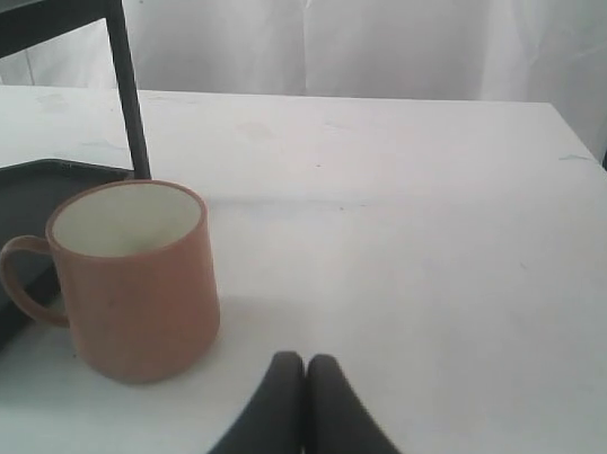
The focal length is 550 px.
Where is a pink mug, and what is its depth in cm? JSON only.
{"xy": [139, 282], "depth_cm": 27.9}
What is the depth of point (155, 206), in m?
0.34
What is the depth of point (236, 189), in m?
0.52
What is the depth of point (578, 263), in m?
0.42
